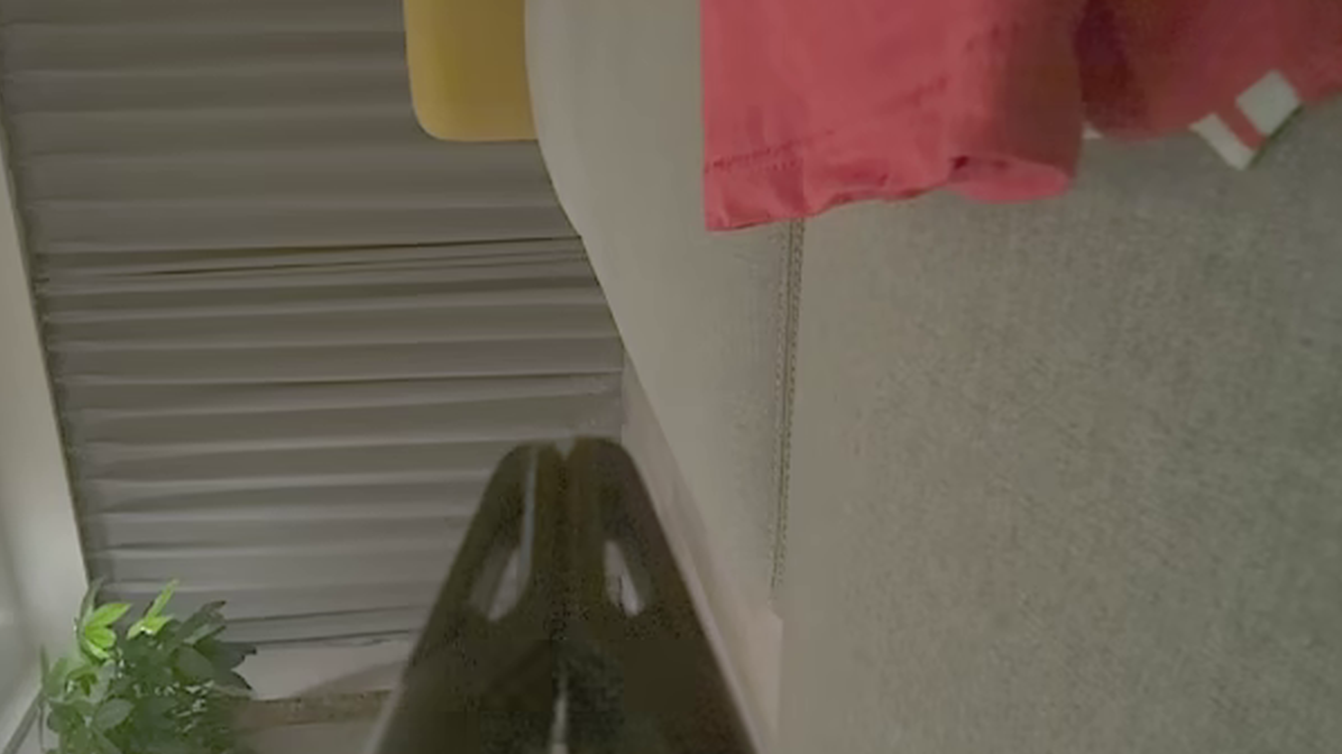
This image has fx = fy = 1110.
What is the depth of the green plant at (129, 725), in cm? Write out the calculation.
Real size ≈ 58.9 cm
Opposite edges: (45, 732), (240, 718)
Apparent size = √((240 − 45)² + (732 − 718)²) = 196 px
Distance = focal length × real size ÷ apparent size = 1110 × 58.9 ÷ 196 = 333.6 cm
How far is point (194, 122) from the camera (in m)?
3.66
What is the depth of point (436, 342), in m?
3.98
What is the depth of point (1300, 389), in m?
0.15
